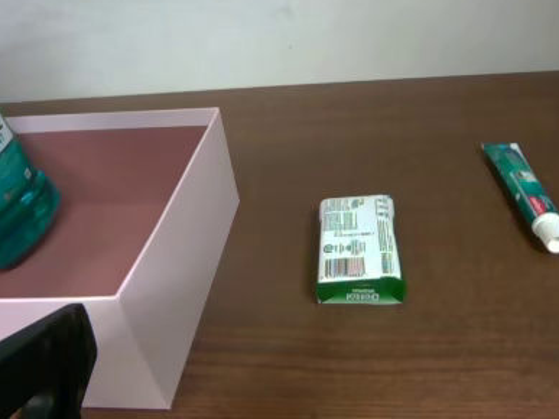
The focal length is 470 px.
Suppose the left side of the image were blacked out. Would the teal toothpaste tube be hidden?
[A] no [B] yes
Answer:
[A]
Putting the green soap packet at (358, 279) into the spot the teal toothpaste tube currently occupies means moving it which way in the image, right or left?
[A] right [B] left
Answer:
[A]
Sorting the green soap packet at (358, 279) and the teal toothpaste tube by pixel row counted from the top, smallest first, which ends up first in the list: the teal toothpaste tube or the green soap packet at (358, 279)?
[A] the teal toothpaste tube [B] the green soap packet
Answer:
[A]
